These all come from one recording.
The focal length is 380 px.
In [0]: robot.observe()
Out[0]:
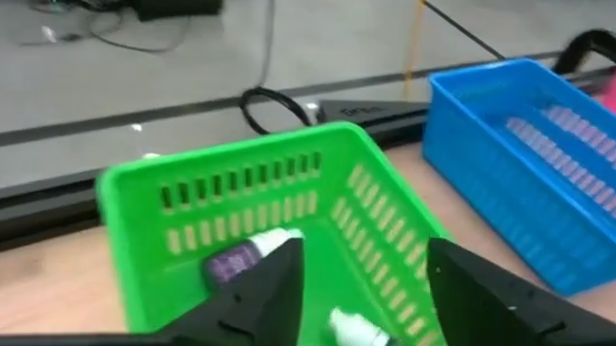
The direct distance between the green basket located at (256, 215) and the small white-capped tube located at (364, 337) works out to 7 cm.
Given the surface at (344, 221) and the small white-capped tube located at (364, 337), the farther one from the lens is the surface at (344, 221).
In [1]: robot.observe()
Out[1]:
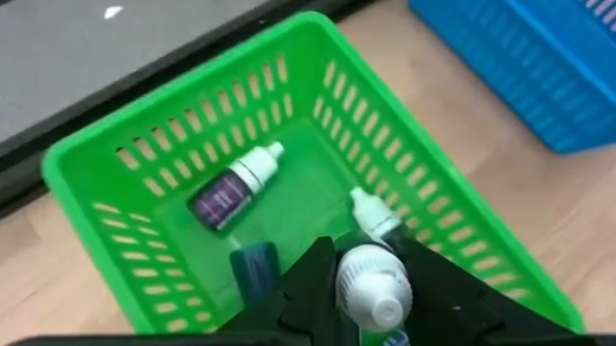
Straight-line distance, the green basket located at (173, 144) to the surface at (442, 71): 15 cm.
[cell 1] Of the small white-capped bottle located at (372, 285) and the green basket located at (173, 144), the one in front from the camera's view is the small white-capped bottle.
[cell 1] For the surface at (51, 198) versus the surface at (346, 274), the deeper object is the surface at (51, 198).
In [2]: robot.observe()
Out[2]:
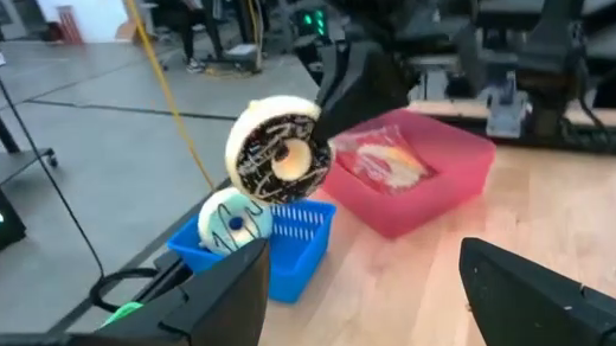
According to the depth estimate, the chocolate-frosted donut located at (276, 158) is 29 cm from the camera.
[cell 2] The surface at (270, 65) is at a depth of 436 cm.
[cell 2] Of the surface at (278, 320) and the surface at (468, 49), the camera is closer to the surface at (468, 49).
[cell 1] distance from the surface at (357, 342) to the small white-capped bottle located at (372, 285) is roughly 7 cm
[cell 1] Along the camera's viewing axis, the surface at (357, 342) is 14 cm out.
